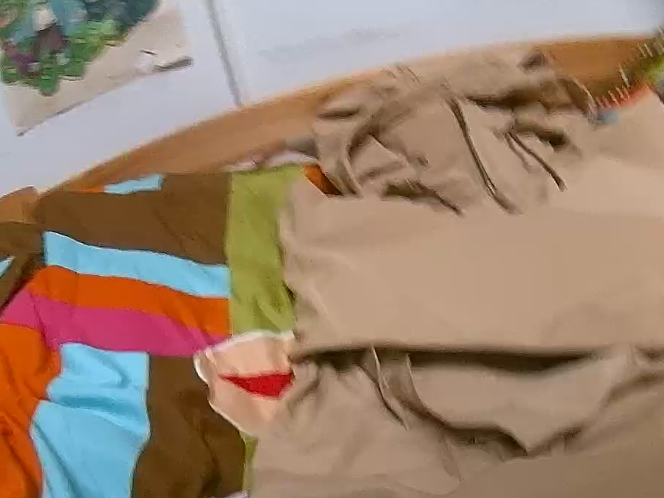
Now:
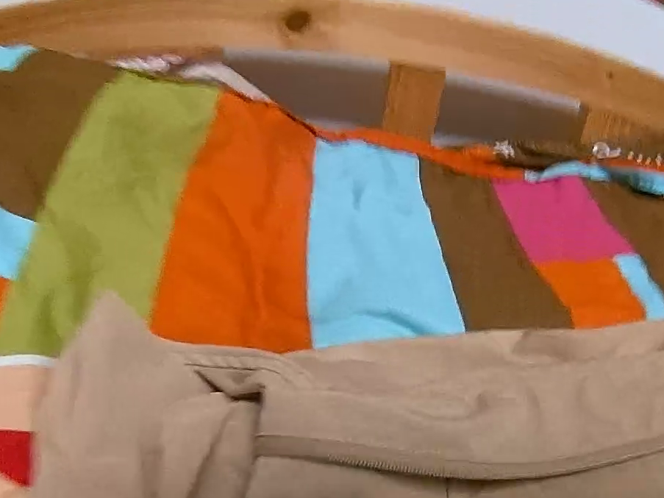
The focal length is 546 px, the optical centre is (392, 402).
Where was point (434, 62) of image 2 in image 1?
hidden
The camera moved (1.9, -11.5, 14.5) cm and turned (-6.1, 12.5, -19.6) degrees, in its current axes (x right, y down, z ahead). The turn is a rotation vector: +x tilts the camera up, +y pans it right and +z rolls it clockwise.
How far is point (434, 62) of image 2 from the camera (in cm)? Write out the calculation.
Match in image 1: hidden, so can't triangulate
Depth ≈ 40.5 cm
